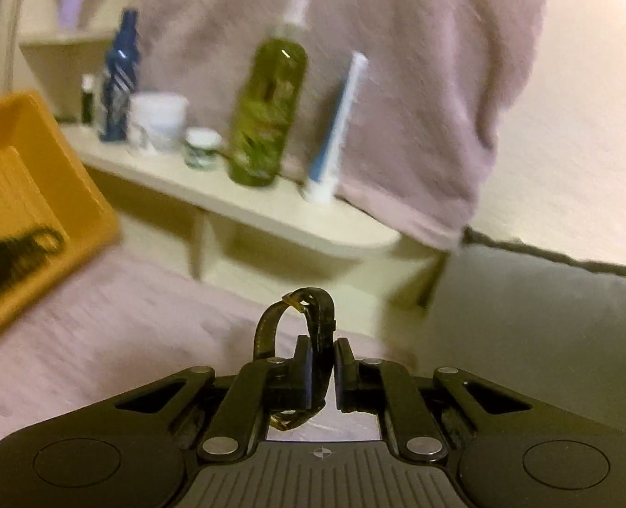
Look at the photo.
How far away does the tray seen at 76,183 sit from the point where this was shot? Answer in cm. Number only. 29.8
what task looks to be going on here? Picking up a dark looped strap
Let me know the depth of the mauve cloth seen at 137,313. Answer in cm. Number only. 27.5
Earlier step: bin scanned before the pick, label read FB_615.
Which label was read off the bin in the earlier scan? The bin label was read as FB_615.
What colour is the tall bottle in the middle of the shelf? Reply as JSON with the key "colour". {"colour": "green"}
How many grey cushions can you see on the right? There is one grey cushion on the right.
